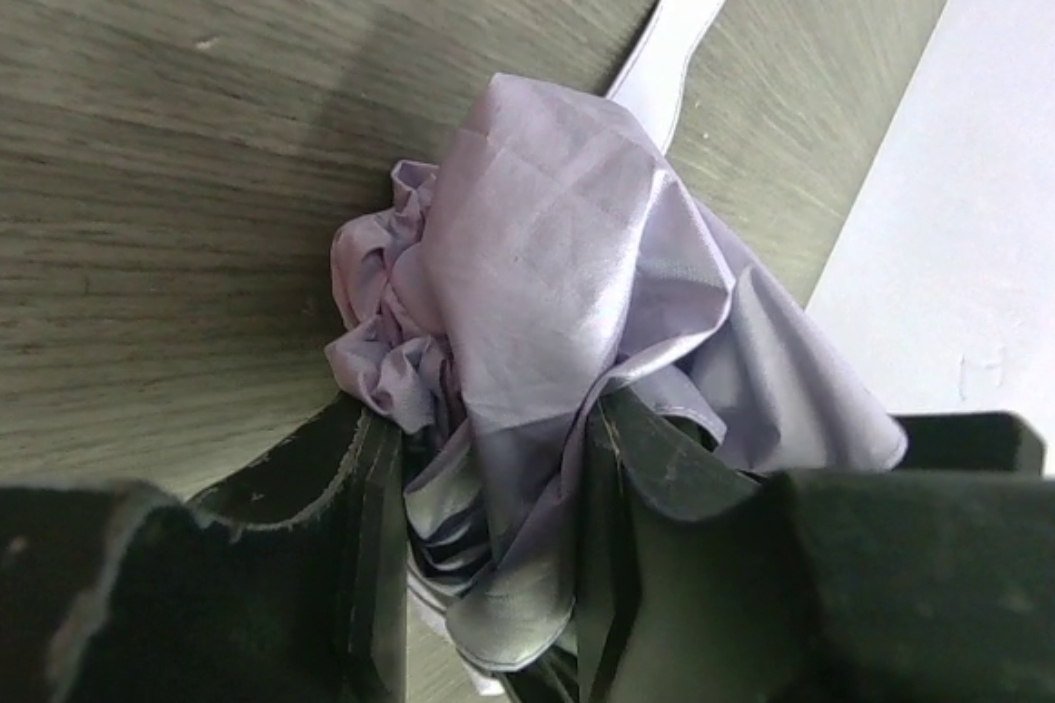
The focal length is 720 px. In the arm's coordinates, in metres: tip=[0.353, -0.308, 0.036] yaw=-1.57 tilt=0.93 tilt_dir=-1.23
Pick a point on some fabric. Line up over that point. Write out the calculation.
Fabric: at (549, 271)
Where the gripper would land: (408, 319)
Error right in the image ≈ -0.014 m, after correcting for the viewing angle (in raw pixels, the point is right of the landing spot)
Error up in the image ≈ 0.040 m
Image right, in the arm's axes = (cos(yaw), sin(yaw)) = (cos(-1.57), sin(-1.57)) = (0.001, -1.000)
Image up, in the arm's axes = (-sin(yaw), cos(yaw)) = (1.000, 0.001)
Move = error right × image right + error up × image up = -0.014 × (0.001, -1.000) + 0.040 × (1.000, 0.001) = (0.040, 0.014) m
Target = tip + move = (0.353, -0.308) + (0.040, 0.014) = (0.393, -0.294) m
Distance to move = √(0.040² + 0.014²) = 0.042 m
Lined up already (within 0.02 m)? 0.042 ≥ 0.02, so no
